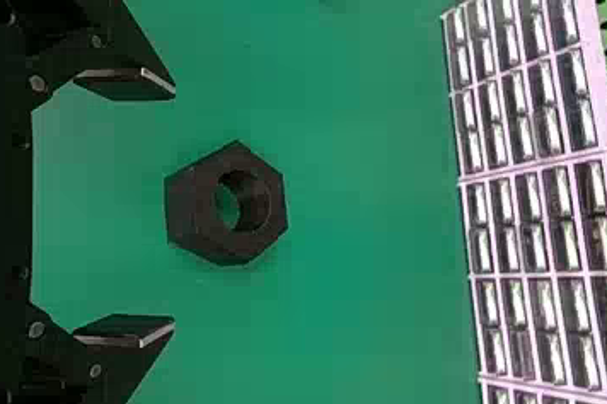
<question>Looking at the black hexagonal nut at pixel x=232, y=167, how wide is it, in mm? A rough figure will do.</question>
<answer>101 mm</answer>
